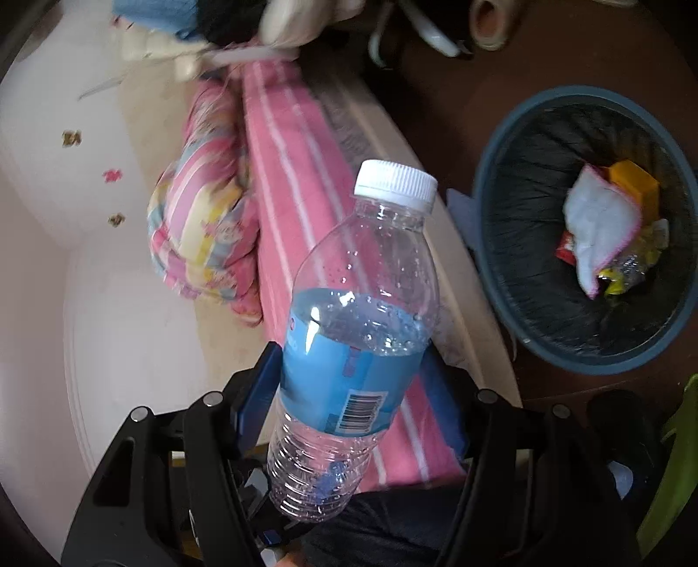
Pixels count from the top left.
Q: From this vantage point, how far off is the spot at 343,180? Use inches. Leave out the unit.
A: 18.5
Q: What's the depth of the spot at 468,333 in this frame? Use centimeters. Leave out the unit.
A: 40.7
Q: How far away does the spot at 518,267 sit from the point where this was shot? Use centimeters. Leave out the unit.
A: 29.9
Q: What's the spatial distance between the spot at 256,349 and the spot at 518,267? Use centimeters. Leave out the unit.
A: 205.5
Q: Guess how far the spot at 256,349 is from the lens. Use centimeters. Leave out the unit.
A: 201.9
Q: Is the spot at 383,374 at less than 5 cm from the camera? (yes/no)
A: no
